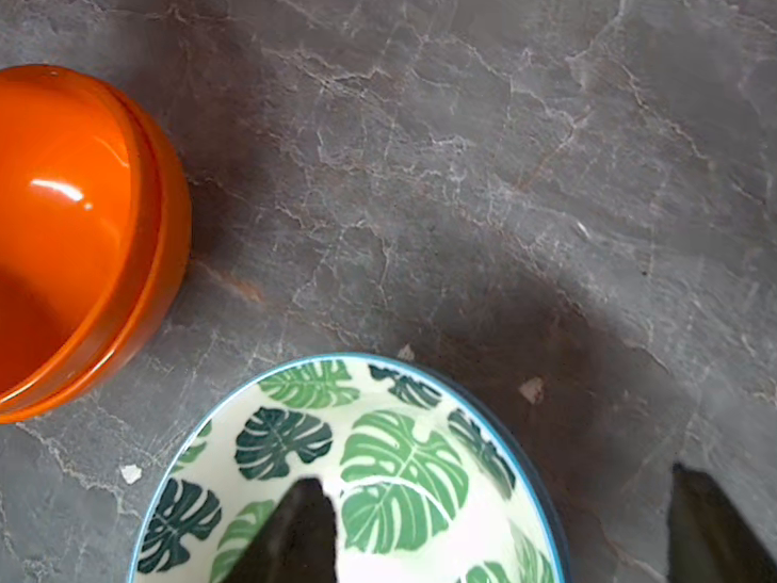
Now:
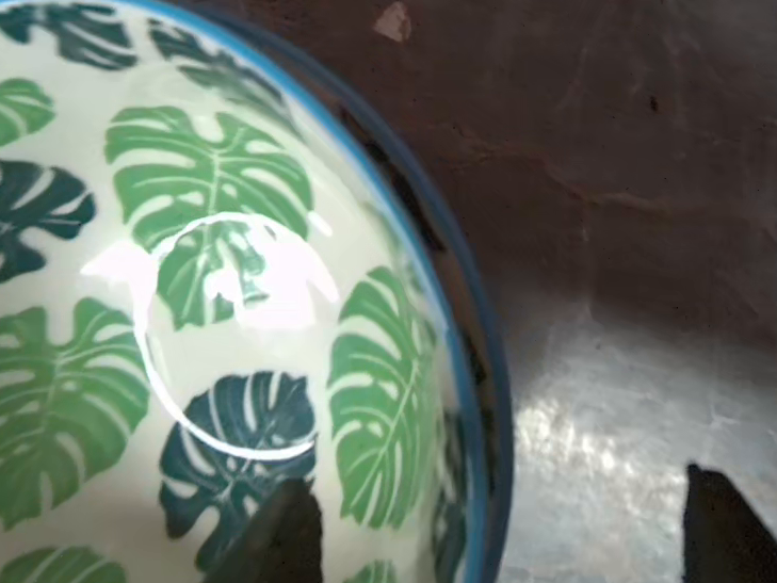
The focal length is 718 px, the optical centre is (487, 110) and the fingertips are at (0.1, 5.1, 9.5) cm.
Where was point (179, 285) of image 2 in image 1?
[358, 518]
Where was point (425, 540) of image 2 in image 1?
out of view
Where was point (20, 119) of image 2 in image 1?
[335, 400]
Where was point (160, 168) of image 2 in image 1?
[377, 441]
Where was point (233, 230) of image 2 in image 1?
[406, 494]
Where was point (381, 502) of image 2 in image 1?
out of view
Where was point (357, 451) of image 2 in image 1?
out of view
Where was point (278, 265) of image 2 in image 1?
[427, 530]
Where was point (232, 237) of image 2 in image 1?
[404, 498]
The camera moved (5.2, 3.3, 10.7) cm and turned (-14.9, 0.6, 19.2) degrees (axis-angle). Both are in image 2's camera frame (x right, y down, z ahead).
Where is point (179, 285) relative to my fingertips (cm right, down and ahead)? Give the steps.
Match in image 1: (358, 518)
Lens distortion: small
With the camera's turn undone = (358, 518) rotated by (14.9, -0.6, -19.2) degrees = (462, 320)
Parallax in x = 462 - 179 = 283 px
Pixels from centre = 462 - 487 = -25 px
Depth = (focal length · move right - pixels from centre · move ahead) / parallax = (718 · 5.2 - (-25) · 10.7) / 283 = (3733.6 - (-267.5)) / 283 = 4001.1 / 283 = 14.1 cm
Right of the camera ≈ -6.0 cm
Down from the camera ≈ 3.2 cm
From the fingertips = (right, down, depth) - fingertips = (-6.0, 3.2, 14.1) - (0.1, 5.1, 9.5) = (-6.1, -1.9, 4.6) cm
Is that point where the fingertips would close? no
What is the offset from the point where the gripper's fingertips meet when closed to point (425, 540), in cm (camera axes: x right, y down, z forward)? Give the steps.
Match in image 1: out of view, so can't triangulate
Estimated depth ≈ 10.5 cm
Right of the camera ≈ -0.9 cm
Down from the camera ≈ 5.9 cm
From the fingertips = (right, down, depth) - fingertips = (-0.9, 5.9, 10.5) - (0.1, 5.1, 9.5) = (-1.0, 0.8, 1.0) cm
Is that point where the fingertips would close? maybe
